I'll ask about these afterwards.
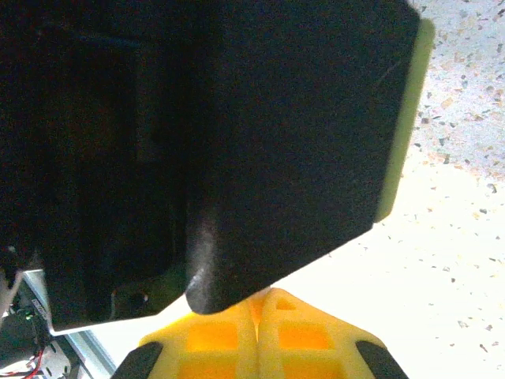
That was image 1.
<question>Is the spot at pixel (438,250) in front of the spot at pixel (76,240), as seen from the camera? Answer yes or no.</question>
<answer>No.</answer>
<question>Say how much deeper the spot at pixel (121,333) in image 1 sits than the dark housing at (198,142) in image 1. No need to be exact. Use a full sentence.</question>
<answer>Behind the dark housing at (198,142) in image 1, at a greater camera distance, sits the spot at pixel (121,333) in image 1, by 10 inches.</answer>
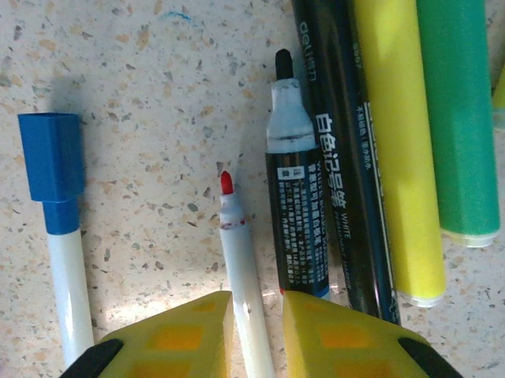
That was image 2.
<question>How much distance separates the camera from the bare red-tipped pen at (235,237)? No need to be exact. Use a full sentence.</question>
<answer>From the look of it, the bare red-tipped pen at (235,237) is 4 inches from the camera.</answer>
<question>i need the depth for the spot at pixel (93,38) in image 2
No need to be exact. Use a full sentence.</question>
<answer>The estimated depth of the spot at pixel (93,38) in image 2 from the camera is 3 inches.</answer>
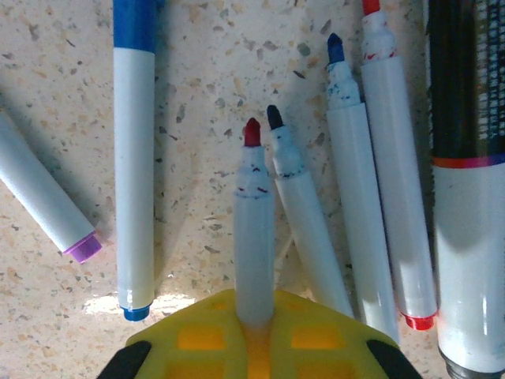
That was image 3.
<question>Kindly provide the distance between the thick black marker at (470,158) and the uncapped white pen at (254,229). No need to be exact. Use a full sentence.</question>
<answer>Between the thick black marker at (470,158) and the uncapped white pen at (254,229), the distance is 2 inches.</answer>
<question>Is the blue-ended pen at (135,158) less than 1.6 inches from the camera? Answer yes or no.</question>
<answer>No.</answer>
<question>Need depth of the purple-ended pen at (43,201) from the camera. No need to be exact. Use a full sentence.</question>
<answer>The photo places the purple-ended pen at (43,201) at a depth of 3 inches.</answer>
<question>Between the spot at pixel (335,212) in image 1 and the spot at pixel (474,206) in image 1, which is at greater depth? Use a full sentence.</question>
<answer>Of the two, the spot at pixel (335,212) in image 1 and the spot at pixel (474,206) in image 1, the farther is the spot at pixel (474,206) in image 1.</answer>
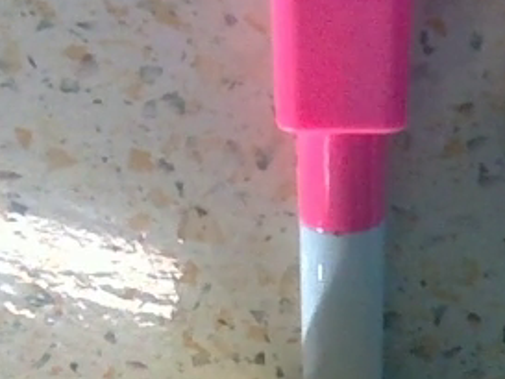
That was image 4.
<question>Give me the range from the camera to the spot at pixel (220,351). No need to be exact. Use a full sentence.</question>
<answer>From the look of it, the spot at pixel (220,351) is 4 inches from the camera.</answer>
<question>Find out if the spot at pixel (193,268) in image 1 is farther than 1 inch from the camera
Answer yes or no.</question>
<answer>Yes.</answer>
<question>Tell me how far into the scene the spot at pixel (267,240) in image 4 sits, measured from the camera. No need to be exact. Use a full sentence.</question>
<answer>The z-distance from the camera to the spot at pixel (267,240) in image 4 is 3 inches.</answer>
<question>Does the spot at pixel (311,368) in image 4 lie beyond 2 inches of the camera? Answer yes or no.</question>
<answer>Yes.</answer>
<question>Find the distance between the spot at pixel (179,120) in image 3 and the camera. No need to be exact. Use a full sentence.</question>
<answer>The spot at pixel (179,120) in image 3 is at a depth of 3 inches.</answer>
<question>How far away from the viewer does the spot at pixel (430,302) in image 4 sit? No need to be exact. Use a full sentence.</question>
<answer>The range from the camera to the spot at pixel (430,302) in image 4 is 3 inches.</answer>
